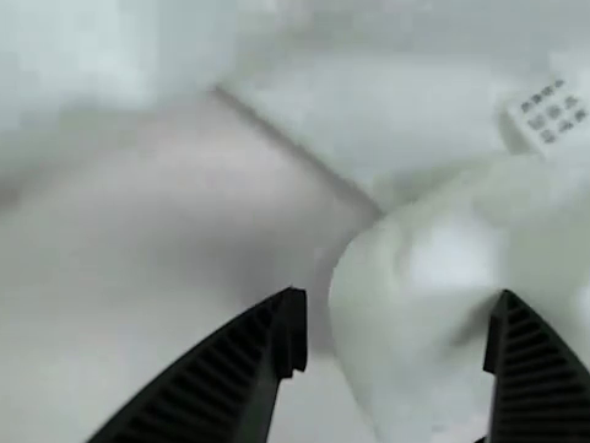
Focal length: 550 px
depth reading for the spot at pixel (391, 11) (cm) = 12.1
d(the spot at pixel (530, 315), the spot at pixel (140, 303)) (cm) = 10.6
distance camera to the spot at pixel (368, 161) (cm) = 13.8
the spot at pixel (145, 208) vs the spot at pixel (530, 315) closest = spot at pixel (530, 315)
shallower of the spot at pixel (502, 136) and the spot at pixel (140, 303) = spot at pixel (502, 136)
